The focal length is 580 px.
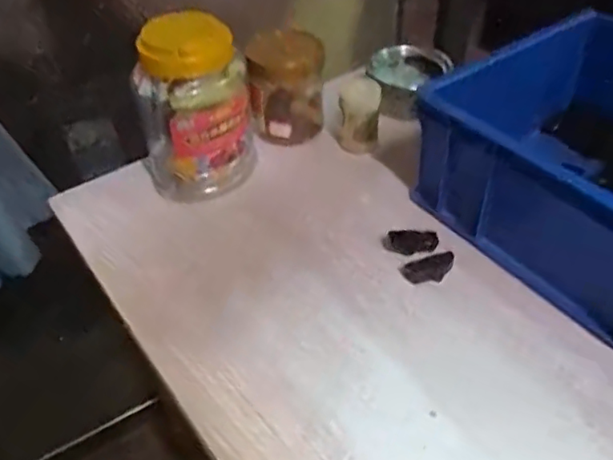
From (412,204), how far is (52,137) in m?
0.770

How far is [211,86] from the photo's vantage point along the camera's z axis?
53.4 cm

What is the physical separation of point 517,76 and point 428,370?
11.77 inches

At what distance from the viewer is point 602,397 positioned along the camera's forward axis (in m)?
0.428

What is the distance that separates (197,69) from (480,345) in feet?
1.118

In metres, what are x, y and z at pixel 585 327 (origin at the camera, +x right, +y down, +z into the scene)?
(0.227, 0.079, 0.470)

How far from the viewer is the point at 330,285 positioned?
524mm

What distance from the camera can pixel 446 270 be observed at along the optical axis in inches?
20.45

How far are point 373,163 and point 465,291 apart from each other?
0.190 m

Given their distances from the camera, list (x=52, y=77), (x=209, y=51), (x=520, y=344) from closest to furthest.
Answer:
(x=520, y=344)
(x=209, y=51)
(x=52, y=77)

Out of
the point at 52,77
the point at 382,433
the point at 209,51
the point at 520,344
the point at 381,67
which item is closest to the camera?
the point at 382,433

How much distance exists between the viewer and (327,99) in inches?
26.64

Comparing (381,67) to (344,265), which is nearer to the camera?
(344,265)

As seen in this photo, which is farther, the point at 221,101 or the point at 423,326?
the point at 221,101

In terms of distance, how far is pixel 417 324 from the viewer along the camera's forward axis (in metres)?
0.488

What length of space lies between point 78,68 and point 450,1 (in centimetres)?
66.8

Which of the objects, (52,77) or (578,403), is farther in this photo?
(52,77)

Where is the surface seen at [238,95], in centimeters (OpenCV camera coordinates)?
(-6.6, -12.9, 55.5)

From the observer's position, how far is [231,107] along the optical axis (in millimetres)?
556

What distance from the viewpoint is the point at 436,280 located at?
0.515 meters

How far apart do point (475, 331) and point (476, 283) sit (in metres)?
0.051

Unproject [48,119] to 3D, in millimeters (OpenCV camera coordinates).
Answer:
(-462, -197, 1032)

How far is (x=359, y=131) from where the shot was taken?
2.097 feet
